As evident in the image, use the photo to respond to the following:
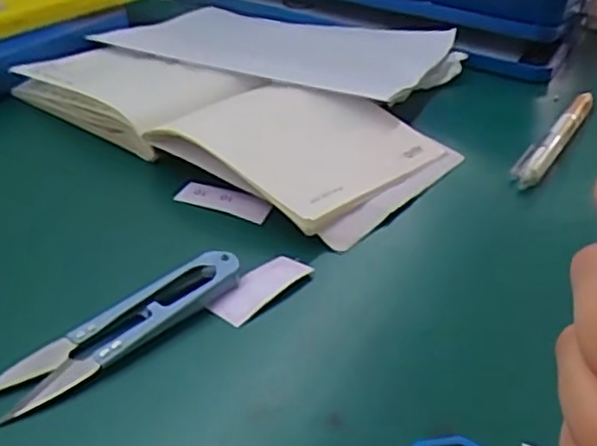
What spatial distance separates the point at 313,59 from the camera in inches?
22.85

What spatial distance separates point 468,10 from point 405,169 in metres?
0.231

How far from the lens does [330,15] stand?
0.594 metres

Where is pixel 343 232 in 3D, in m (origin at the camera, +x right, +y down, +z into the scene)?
(0.020, 0.004, 0.312)

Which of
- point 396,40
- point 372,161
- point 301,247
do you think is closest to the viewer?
point 301,247

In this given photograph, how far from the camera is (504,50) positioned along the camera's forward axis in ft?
1.718

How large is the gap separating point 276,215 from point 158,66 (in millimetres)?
183

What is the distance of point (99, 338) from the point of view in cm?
24.6

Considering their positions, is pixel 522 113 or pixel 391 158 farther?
pixel 522 113

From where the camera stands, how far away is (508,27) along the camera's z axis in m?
0.525

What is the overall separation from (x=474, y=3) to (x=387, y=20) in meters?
0.074

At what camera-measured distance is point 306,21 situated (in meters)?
0.574

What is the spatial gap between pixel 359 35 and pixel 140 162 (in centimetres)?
26.2

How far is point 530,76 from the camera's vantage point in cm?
50.8

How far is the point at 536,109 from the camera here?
0.486 metres

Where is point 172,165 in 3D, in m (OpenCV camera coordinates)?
(-0.065, -0.030, 0.354)

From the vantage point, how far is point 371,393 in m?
0.357

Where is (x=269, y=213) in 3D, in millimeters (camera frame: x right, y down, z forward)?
(-13, -4, 314)

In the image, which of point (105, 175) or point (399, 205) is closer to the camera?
point (399, 205)

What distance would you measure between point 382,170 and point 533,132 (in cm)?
18.1

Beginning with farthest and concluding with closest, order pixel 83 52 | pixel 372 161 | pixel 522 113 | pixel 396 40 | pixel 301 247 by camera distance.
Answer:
1. pixel 396 40
2. pixel 522 113
3. pixel 83 52
4. pixel 372 161
5. pixel 301 247

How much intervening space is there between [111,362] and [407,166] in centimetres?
19.6

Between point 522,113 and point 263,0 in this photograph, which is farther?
point 263,0
